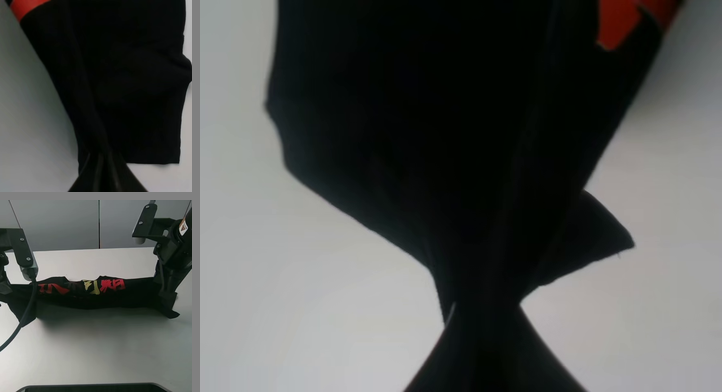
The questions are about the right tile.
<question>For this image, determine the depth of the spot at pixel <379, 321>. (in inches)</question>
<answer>13.3</answer>
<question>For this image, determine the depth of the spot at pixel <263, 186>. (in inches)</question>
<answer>13.3</answer>
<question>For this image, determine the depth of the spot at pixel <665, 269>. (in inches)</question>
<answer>10.6</answer>
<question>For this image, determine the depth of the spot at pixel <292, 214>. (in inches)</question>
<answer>13.3</answer>
